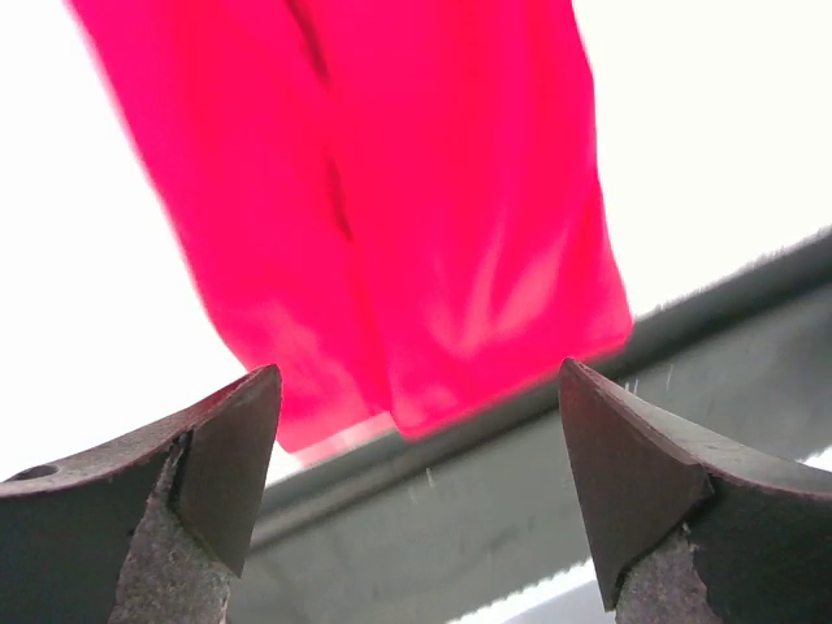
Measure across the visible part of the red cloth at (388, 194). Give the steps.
True size ≈ 18.4 cm
Edges: (174, 230), (595, 160)
Apparent size = √((595 - 174)² + (230 - 160)²) = 427 px
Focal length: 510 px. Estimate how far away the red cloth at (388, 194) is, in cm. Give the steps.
Distance = focal length · true size / apparent size = 510 · 18.4 / 427 = 22.0 cm
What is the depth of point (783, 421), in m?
0.31
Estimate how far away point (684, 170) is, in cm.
24.6
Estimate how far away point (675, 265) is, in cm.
26.3
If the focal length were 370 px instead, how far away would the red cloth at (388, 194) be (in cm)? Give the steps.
Distance = focal length · true size / apparent size = 370 · 18.4 / 427 = 15.9 cm
